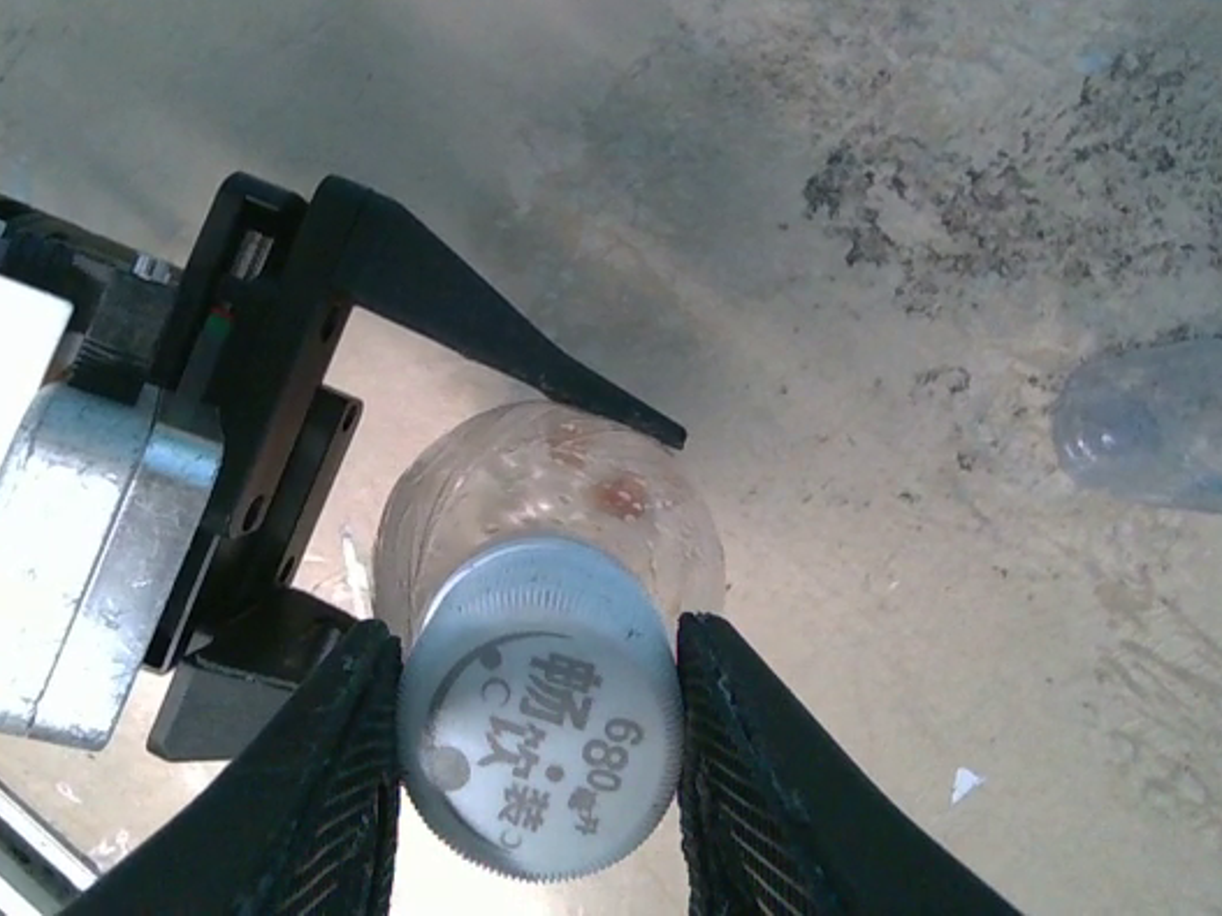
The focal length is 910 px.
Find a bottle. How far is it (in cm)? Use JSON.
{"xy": [1158, 427], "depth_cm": 27.5}
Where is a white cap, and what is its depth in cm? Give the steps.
Location: (539, 708)
Opposite edges: (402, 708), (680, 708)
Size in pixels = 680 - 402 = 278 px
Actual size: about 2.8 cm
Distance = focal length * actual size / size in pixels = 910 * 2.8 / 278 = 9.2 cm
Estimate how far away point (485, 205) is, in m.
0.37
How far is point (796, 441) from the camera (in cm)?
35.3
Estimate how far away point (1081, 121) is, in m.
0.36
